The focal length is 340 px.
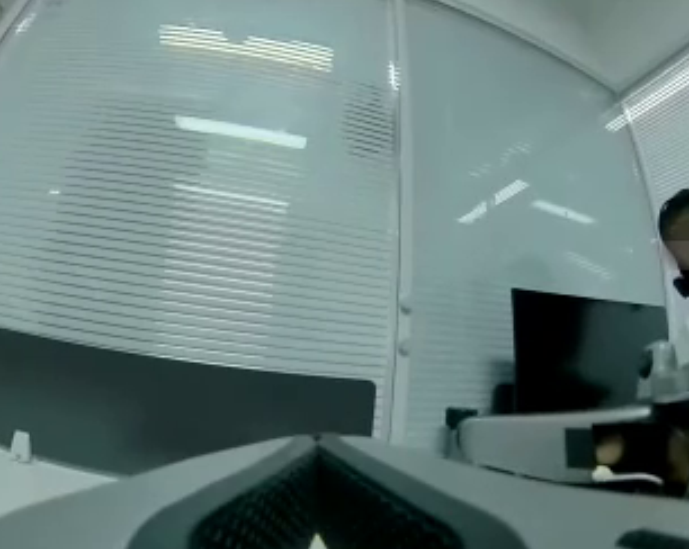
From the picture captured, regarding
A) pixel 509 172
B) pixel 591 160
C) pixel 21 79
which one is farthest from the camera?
pixel 591 160

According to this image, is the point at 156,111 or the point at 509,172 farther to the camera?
the point at 509,172

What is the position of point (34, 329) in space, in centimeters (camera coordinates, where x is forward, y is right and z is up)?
(52.4, -62.7, -11.5)

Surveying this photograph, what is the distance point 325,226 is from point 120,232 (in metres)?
0.46

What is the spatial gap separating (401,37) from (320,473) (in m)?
1.27

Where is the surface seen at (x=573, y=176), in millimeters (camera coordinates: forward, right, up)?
(1128, 856, 361)

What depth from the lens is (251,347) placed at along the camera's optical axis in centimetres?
66.3

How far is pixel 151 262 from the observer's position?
2.091 feet

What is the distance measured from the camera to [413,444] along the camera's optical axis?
0.72 meters

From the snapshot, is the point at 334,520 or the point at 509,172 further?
the point at 509,172

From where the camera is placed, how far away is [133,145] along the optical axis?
0.68 metres

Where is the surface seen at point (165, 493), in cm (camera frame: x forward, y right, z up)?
(6.5, -4.1, -5.3)

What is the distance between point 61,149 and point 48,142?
0.155 ft

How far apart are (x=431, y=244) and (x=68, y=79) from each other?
3.464ft

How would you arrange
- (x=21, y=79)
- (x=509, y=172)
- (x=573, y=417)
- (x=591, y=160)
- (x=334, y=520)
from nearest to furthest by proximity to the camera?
(x=334, y=520) → (x=573, y=417) → (x=21, y=79) → (x=509, y=172) → (x=591, y=160)

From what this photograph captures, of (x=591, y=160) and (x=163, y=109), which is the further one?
(x=591, y=160)

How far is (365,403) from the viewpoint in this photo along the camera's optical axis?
67.0cm

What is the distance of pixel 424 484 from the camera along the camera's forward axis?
0.08 m

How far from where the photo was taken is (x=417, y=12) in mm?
1095

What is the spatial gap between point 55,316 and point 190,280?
0.30 m

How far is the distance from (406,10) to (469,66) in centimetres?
31.9

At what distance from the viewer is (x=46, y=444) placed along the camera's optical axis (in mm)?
461

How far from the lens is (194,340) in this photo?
63.1 cm
